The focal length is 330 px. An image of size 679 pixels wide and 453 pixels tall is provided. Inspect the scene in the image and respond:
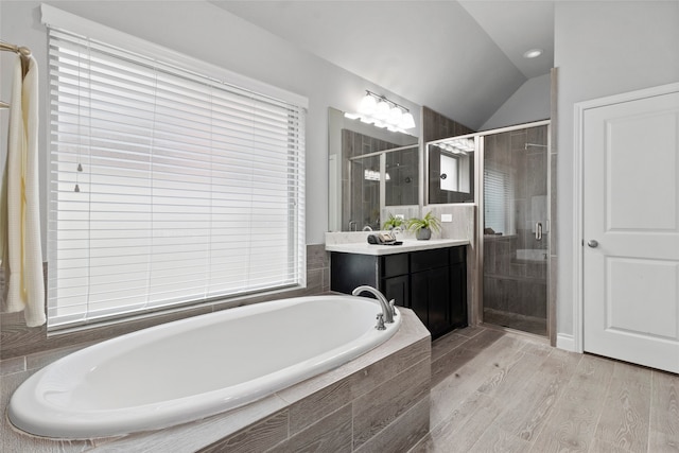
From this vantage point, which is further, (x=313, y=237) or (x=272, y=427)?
(x=313, y=237)

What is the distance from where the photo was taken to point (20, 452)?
0.77 metres

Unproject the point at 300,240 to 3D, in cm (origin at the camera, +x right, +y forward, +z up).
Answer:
(-29, 247, -10)

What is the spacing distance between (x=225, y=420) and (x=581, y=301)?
270cm

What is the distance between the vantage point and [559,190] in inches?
103

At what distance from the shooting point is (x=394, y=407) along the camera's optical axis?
136 centimetres

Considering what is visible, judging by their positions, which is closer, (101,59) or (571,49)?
(101,59)

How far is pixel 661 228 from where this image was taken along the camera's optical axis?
87.8 inches

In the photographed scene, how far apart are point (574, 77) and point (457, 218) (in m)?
1.43

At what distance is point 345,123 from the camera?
2775 mm

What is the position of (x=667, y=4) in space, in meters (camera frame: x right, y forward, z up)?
(2.16, 2.19, 1.46)

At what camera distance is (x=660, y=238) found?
223 cm

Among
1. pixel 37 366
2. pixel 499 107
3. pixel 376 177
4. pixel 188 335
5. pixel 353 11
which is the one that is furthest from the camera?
pixel 499 107

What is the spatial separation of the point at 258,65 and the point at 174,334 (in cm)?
173

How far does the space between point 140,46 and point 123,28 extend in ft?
0.35

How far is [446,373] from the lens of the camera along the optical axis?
7.22ft

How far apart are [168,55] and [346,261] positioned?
1.69 m

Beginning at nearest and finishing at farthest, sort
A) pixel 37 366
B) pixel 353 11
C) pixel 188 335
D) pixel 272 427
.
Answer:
pixel 272 427 → pixel 37 366 → pixel 188 335 → pixel 353 11

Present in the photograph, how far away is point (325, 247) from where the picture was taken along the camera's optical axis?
8.52 ft

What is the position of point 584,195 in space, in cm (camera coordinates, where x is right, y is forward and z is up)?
(184, 251, 23)

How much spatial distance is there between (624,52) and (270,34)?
8.17ft

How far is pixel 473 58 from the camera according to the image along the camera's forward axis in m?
3.31

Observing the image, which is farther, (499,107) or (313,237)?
(499,107)
